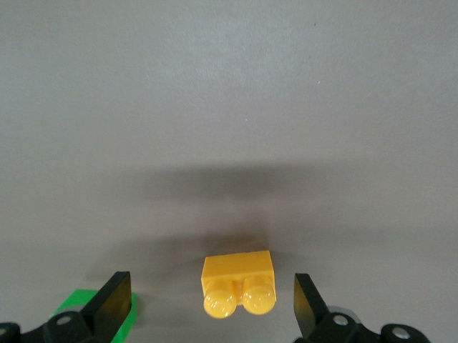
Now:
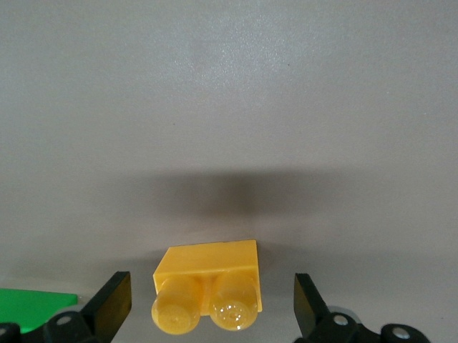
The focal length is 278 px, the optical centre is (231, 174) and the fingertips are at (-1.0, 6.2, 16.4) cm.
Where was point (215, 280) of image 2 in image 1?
[243, 281]
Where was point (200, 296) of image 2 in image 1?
[234, 292]
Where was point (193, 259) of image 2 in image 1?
[226, 266]
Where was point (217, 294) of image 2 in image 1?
[246, 291]
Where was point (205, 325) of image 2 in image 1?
[240, 311]
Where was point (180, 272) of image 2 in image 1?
[218, 276]
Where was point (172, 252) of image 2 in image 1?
[209, 261]
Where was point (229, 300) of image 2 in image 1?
[255, 294]
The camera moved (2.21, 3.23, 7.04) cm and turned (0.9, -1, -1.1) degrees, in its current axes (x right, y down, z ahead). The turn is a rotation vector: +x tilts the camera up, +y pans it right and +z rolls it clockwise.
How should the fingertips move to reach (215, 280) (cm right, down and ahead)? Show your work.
Match in image 1: (243, 281)
Lens distortion: small
Without the rotation = (243, 281) rotated by (-0.9, 1, 1.1) degrees = (246, 286)
Parallax in x = 246 − 215 = 31 px
Pixels from centre = 246 − 231 = 15 px
Depth = (focal length × move right − pixels from centre × move ahead) ÷ parallax = (278 × 2.21 − 15 × 7.04) ÷ 31 = (614.38 − 105.6) ÷ 31 = 508.78 ÷ 31 = 16.4 cm
Right of the camera = (x − centre x) × depth ÷ focal length = (215 − 231) × 16.4 ÷ 278 = -0.9 cm
Down from the camera = (y − centre y) × depth ÷ focal length = (280 − 174) × 16.4 ÷ 278 = 6.3 cm
From the fingertips = (right, down, depth) − fingertips = (-0.9, 6.3, 16.4) − (-1.0, 6.2, 16.4) = (0.1, 0.1, 0.0) cm
Between the fingers? yes
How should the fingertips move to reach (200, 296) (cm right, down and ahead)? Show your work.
Match in image 1: (234, 292)
Lens distortion: small
Without the rotation = (234, 292) rotated by (-0.9, 1, 1.1) degrees = (237, 297)
Parallax in x = 237 − 200 = 37 px
Pixels from centre = 237 − 231 = 6 px
Depth = (focal length × move right − pixels from centre × move ahead) ÷ parallax = (278 × 2.21 − 6 × 7.04) ÷ 37 = (614.38 − 42.24) ÷ 37 = 572.14 ÷ 37 = 15.5 cm
Right of the camera = (x − centre x) × depth ÷ focal length = (200 − 231) × 15.5 ÷ 278 = -1.7 cm
Down from the camera = (y − centre y) × depth ÷ focal length = (296 − 174) × 15.5 ÷ 278 = 6.8 cm
From the fingertips = (right, down, depth) − fingertips = (-1.7, 6.8, 15.5) − (-1.0, 6.2, 16.4) = (-0.7, 0.6, -0.9) cm
Between the fingers? yes
